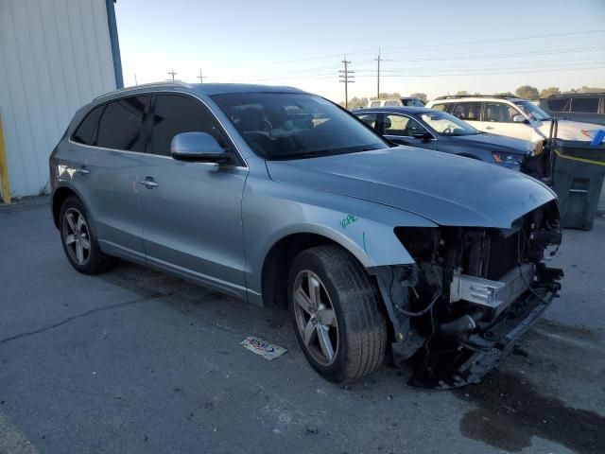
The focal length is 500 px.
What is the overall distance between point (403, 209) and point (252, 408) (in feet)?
4.58

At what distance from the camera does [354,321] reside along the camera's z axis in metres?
2.74

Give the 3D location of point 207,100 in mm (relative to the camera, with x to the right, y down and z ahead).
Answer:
(-692, -920, 3660)

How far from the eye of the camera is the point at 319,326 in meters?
3.02

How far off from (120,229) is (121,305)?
66 centimetres

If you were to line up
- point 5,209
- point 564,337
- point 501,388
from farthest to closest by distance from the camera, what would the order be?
point 5,209 → point 564,337 → point 501,388

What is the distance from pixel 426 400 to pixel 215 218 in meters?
1.78

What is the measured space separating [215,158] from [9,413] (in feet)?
6.25

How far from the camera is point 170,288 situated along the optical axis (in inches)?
187

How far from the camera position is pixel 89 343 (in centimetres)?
365

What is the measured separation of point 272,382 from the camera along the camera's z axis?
310cm

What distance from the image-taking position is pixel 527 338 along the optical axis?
365 cm

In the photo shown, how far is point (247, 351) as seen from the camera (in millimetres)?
3514

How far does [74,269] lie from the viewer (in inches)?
213

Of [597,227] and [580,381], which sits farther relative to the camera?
[597,227]

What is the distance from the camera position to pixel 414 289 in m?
2.79

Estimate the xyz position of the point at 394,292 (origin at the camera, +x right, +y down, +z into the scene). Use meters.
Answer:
(0.50, 0.36, 2.72)

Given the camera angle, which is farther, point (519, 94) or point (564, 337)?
point (519, 94)

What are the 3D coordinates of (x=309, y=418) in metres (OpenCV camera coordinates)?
(0.04, 1.05, 2.75)

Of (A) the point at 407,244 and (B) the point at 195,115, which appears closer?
(A) the point at 407,244

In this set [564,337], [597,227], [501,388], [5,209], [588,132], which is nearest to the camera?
[501,388]

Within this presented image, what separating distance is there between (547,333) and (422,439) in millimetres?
1720

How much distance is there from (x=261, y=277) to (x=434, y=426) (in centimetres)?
135
